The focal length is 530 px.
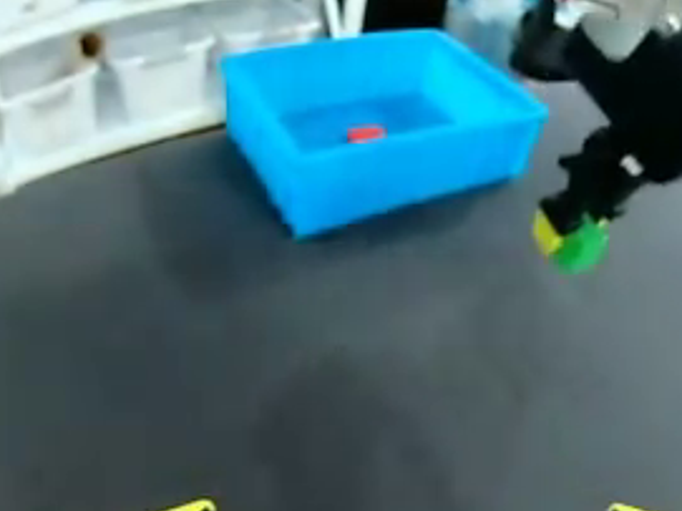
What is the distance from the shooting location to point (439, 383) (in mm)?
303

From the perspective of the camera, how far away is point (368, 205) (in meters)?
0.393

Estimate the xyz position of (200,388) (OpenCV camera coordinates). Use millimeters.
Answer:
(-82, 74, 290)

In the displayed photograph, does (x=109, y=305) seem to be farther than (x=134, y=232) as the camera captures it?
No

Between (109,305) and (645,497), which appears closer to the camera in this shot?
(645,497)

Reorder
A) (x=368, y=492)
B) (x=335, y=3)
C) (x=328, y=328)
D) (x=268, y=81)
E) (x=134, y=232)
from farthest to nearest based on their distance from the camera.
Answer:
(x=335, y=3) → (x=268, y=81) → (x=134, y=232) → (x=328, y=328) → (x=368, y=492)

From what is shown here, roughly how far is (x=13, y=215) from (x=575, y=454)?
0.446 m

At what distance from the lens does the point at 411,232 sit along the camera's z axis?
39.3 cm

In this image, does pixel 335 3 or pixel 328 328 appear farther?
pixel 335 3

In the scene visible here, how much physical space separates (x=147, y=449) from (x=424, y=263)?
221 mm

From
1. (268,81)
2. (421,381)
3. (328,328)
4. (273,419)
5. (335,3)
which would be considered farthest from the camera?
(335,3)

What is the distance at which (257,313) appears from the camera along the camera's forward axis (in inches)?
12.98

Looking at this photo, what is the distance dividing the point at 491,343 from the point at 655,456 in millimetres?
132

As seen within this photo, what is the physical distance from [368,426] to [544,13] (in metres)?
1.547

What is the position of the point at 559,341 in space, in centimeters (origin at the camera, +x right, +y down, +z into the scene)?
(14.7, 5.6, 33.2)

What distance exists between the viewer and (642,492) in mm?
257

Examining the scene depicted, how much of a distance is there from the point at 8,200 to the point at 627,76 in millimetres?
457

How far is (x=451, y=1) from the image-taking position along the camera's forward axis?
188.3 centimetres

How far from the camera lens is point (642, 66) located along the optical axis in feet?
0.748

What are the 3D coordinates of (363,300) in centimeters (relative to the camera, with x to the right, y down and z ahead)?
(1.5, 2.9, 34.4)

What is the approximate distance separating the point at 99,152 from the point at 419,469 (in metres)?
1.468

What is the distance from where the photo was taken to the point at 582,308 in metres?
0.355

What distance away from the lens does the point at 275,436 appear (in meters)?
0.273
